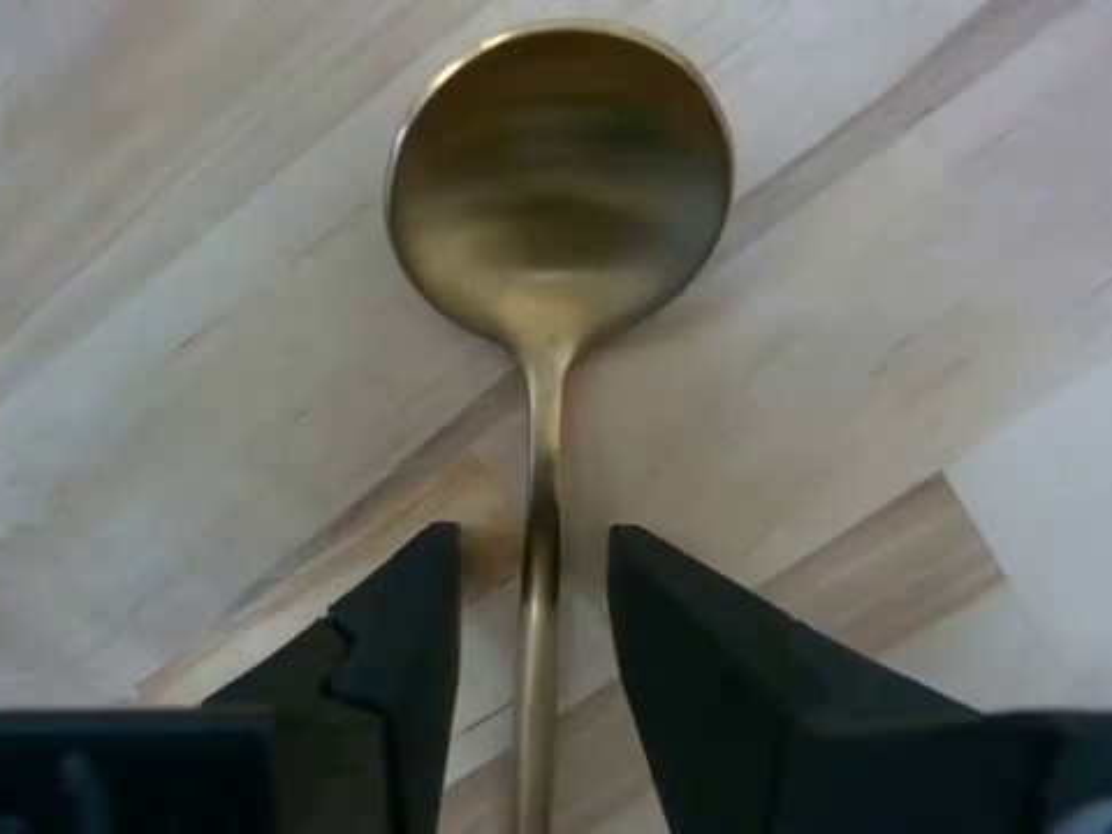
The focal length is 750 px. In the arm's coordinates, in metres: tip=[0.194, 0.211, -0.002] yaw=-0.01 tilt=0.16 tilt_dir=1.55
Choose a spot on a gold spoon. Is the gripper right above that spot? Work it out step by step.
Gold spoon: at (561, 163)
Spot straight below the gripper: (536, 555)
Offset right in the picture ≈ 0.000 m
Offset up in the picture ≈ 0.053 m
Picture right, in the arm's axes = (cos(yaw), sin(yaw)) = (cos(-0.01), sin(-0.01)) = (1.000, -0.010)
Picture up, in the arm's axes = (-sin(yaw), cos(yaw)) = (0.010, 1.000)
Move = offset right · picture right + offset up · picture up = 0.000 · (1.000, -0.010) + 0.053 · (0.010, 1.000) = (0.001, 0.053) m
Target = tip + move = (0.194, 0.211) + (0.001, 0.053) = (0.195, 0.264) m
Distance to move = √(0.001² + 0.053²) = 0.053 m
Lined up (within 0.02 m)? 0.053 ≥ 0.02, so no
